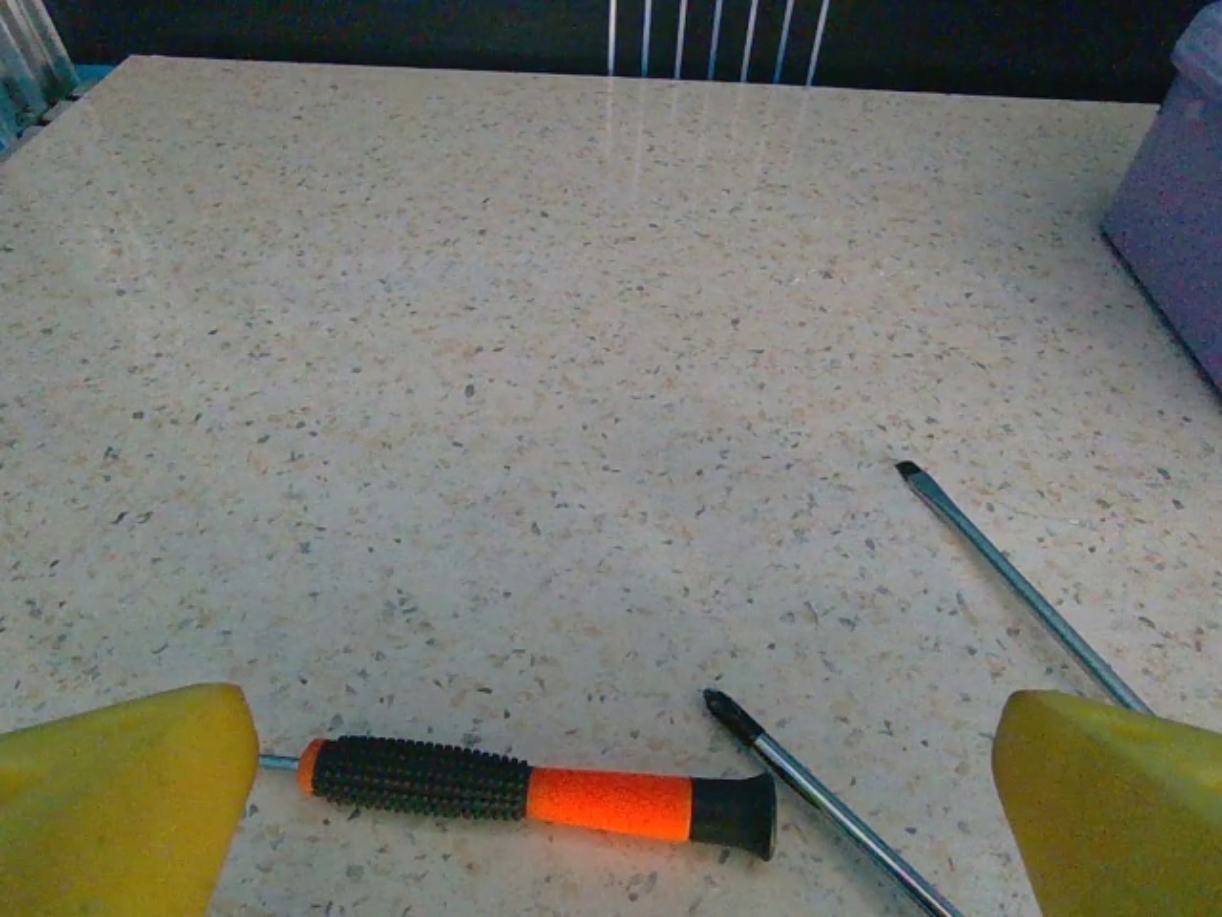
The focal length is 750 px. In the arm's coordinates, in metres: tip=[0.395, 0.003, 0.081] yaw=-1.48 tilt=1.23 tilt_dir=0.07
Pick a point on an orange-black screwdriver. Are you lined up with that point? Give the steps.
Orange-black screwdriver: pixel (554, 793)
Where the gripper would land, going straight down: (602, 878)
Gap right in the image ≈ -0.010 m
Gap up in the image ≈ 0.012 m
Image right, in the arm's axes = (cos(yaw), sin(yaw)) = (cos(-1.48), sin(-1.48)) = (0.091, -0.996)
Image up, in the arm's axes = (-sin(yaw), cos(yaw)) = (0.996, 0.091)
Move = gap right × image right + gap up × image up = -0.010 × (0.091, -0.996) + 0.012 × (0.996, 0.091) = (0.011, 0.011) m
Target = tip + move = (0.395, 0.003) + (0.011, 0.011) = (0.406, 0.014) m
Distance to move = √(0.011² + 0.011²) = 0.016 m
Lined up (within 0.02 m)? 0.016 < 0.02, so yes
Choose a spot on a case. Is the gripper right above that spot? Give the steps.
Case: pixel (1175, 249)
Where the gripper would land, going straight down: (602, 878)
Gap right in the image ≈ 0.201 m
Gap up in the image ≈ 0.199 m
Image right, in the arm's axes = (cos(yaw), sin(yaw)) = (cos(-1.48), sin(-1.48)) = (0.091, -0.996)
Image up, in the arm's axes = (-sin(yaw), cos(yaw)) = (0.996, 0.091)
Move = gap right × image right + gap up × image up = 0.201 × (0.091, -0.996) + 0.199 × (0.996, 0.091) = (0.216, -0.182) m
Target = tip + move = (0.395, 0.003) + (0.216, -0.182) = (0.611, -0.179) m
Distance to move = √(0.216² + (-0.182)²) = 0.282 m
Lined up (within 0.02 m)? 0.282 ≥ 0.02, so no
